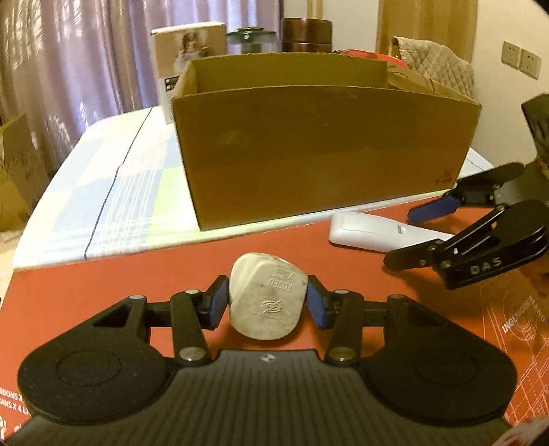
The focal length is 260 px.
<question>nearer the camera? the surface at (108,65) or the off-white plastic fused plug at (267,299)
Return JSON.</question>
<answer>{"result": "off-white plastic fused plug at (267,299)"}</answer>
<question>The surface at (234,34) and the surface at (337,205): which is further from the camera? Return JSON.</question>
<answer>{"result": "surface at (234,34)"}</answer>
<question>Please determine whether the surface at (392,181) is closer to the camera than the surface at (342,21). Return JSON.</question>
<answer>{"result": true}</answer>
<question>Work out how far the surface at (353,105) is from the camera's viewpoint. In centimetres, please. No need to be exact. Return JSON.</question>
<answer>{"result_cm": 18}</answer>
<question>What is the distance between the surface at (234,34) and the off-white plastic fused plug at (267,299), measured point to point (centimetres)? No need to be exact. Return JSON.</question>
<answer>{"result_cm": 48}</answer>
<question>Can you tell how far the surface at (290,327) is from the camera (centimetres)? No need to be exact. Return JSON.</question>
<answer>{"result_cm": 14}</answer>
